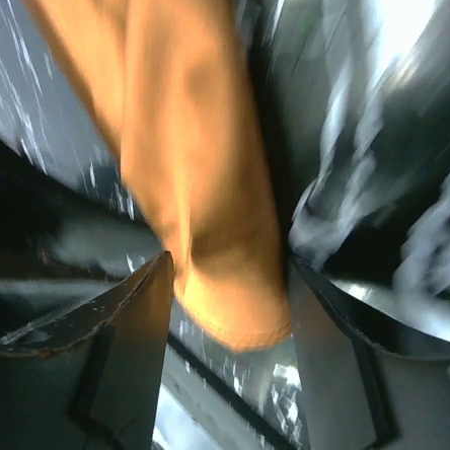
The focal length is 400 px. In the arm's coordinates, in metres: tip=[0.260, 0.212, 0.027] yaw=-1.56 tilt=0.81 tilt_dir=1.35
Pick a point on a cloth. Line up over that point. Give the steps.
Cloth: at (141, 36)
Spot straight below the gripper: (225, 262)
Error right in the picture: about -0.037 m
Error up in the picture: about 0.073 m
Picture right, in the arm's axes = (cos(yaw), sin(yaw)) = (cos(-1.56), sin(-1.56)) = (0.011, -1.000)
Picture up, in the arm's axes = (-sin(yaw), cos(yaw)) = (1.000, 0.011)
Move = error right * picture right + error up * picture up = -0.037 * (0.011, -1.000) + 0.073 * (1.000, 0.011) = (0.073, 0.038) m
Goal = tip + move = (0.260, 0.212) + (0.073, 0.038) = (0.333, 0.250) m
Length of the move = sqrt(0.073^2 + 0.038^2) = 0.082 m
Lined up already (within 0.02 m)? 0.082 >= 0.02, so no
